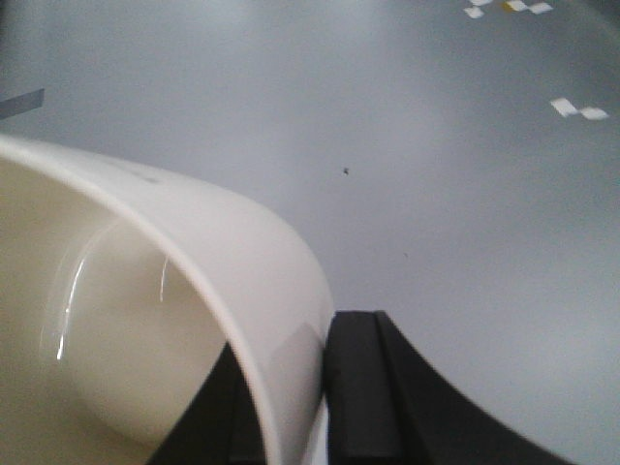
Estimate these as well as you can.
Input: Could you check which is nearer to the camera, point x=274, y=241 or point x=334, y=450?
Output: Point x=334, y=450, I think.
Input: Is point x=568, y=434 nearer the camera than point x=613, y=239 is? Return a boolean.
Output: true
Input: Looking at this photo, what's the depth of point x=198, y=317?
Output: I'd estimate 17.5 centimeters.
